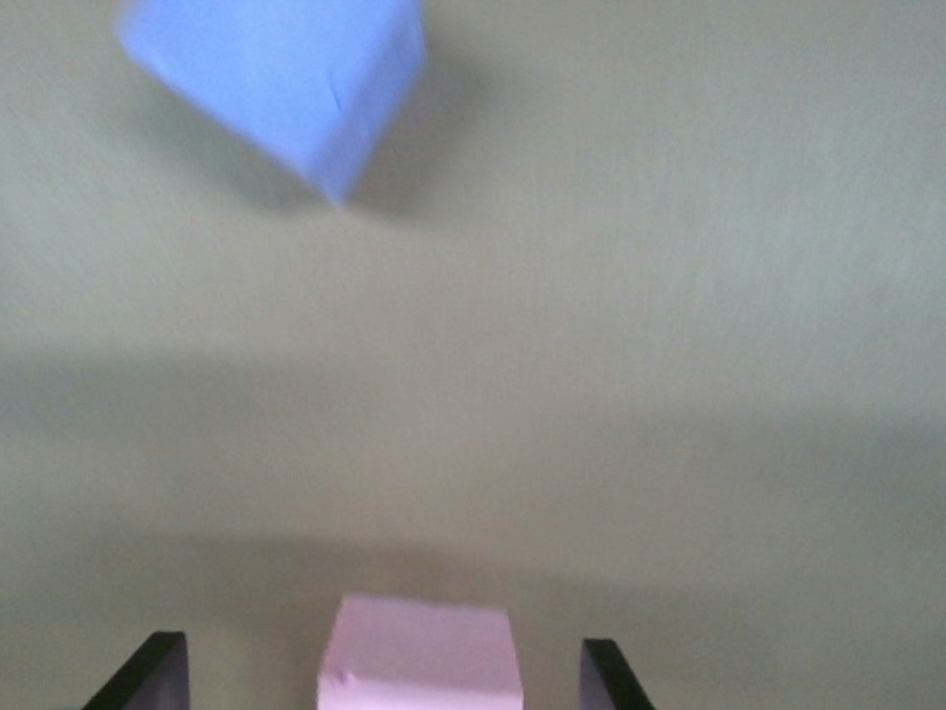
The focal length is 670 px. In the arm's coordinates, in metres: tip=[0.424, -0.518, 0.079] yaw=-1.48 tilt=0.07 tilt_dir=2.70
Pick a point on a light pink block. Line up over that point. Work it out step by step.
Light pink block: pixel (419, 707)
Where the gripper would land: (408, 550)
Error right in the picture: about 0.006 m
Error up in the picture: about -0.029 m
Picture right, in the arm's axes = (cos(yaw), sin(yaw)) = (cos(-1.48), sin(-1.48)) = (0.091, -0.996)
Picture up, in the arm's axes = (-sin(yaw), cos(yaw)) = (0.996, 0.091)
Move = error right * picture right + error up * picture up = 0.006 * (0.091, -0.996) + (-0.029) * (0.996, 0.091) = (-0.028, -0.009) m
Goal = tip + move = (0.424, -0.518) + (-0.028, -0.009) = (0.396, -0.527) m
Length of the move = sqrt((-0.028)^2 + (-0.009)^2) = 0.029 m
Lined up already (within 0.02 m)? 0.029 >= 0.02, so no
